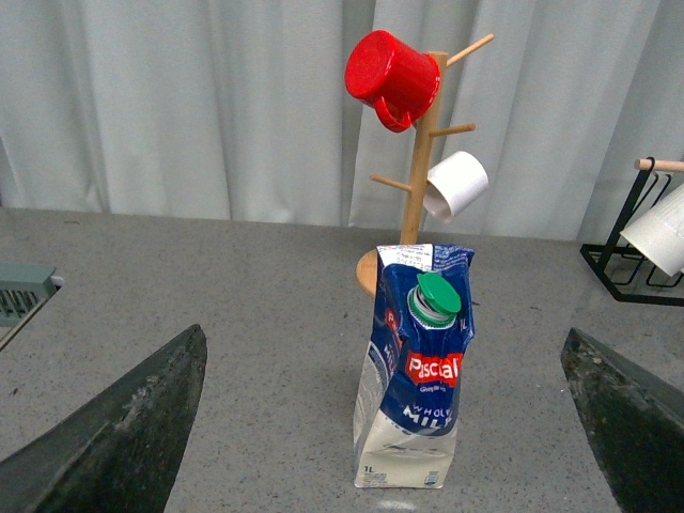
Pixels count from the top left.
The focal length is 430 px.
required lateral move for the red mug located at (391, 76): right
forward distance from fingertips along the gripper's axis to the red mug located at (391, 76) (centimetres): 34.5
